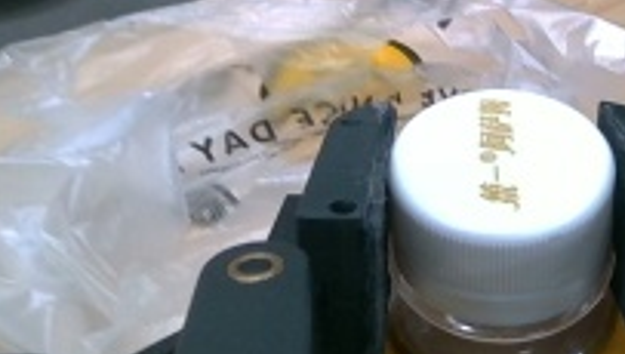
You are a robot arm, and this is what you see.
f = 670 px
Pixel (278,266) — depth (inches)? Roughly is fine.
Approximately 3 in

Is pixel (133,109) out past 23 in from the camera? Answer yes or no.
No

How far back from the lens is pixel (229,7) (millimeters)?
Approximately 354 mm

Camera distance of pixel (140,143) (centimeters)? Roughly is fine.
Approximately 29 cm

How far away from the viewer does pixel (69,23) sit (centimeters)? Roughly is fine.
Approximately 171 cm

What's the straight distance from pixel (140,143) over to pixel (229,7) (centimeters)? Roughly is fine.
Approximately 10 cm

